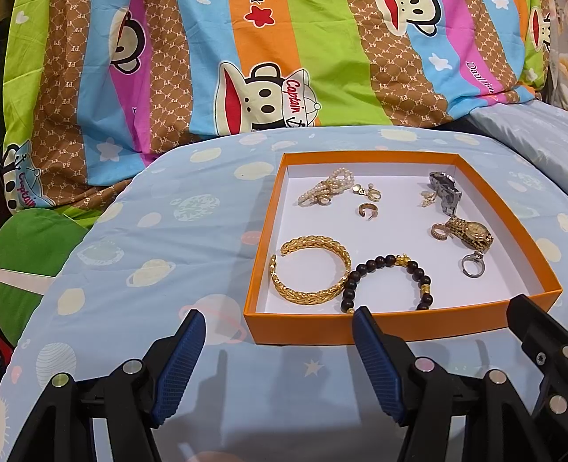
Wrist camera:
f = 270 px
- At what distance from the camera does the spot at 352,281 appear?
[A] 0.27 m [B] 0.17 m
- [B]
- Next: depth of the spot at 288,77 minus depth of the spot at 378,157.
[A] 0.35 m [B] 0.22 m [C] 0.14 m [D] 0.08 m
- [B]
- Give me the depth of the spot at 128,115.
[A] 0.52 m [B] 1.04 m
- [A]
